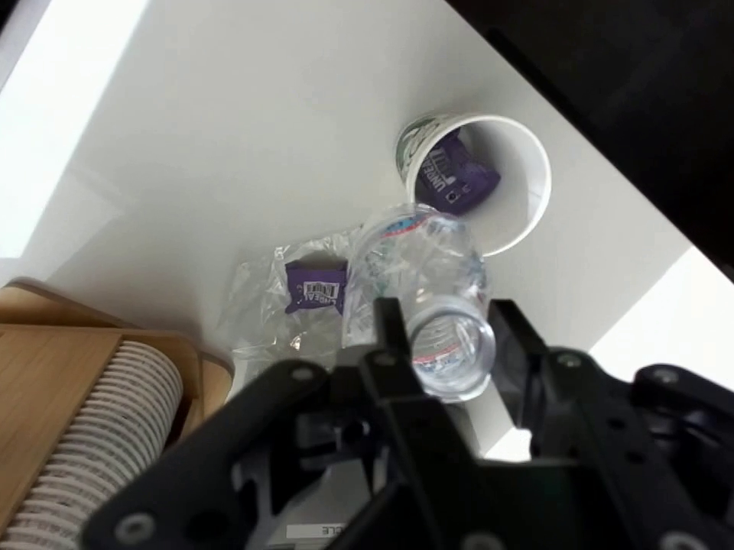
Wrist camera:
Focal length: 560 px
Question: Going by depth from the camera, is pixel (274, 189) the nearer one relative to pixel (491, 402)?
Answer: Yes

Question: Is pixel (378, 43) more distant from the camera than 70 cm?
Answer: No

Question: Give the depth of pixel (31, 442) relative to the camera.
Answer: 34.3 cm

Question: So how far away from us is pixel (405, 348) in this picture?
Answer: 13.8 cm

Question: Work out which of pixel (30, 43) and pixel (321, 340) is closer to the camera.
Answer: Pixel (30, 43)

